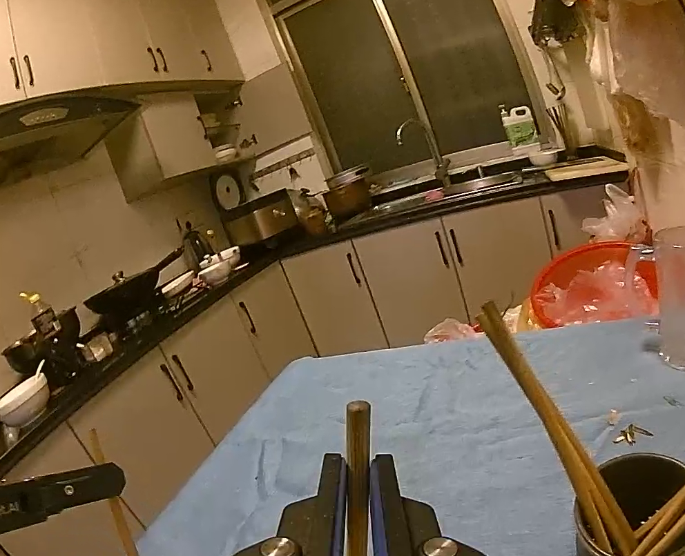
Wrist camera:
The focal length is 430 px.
Between the point at (467, 290) and the point at (201, 166), the one more in the foreground is the point at (467, 290).
The distance separating the point at (398, 192) and the point at (74, 50) is roughly 5 ft.
The actual distance between the point at (653, 485) and the point at (467, 290) is close to 5 ft.
The camera depth at the point at (398, 192) is 7 ft.
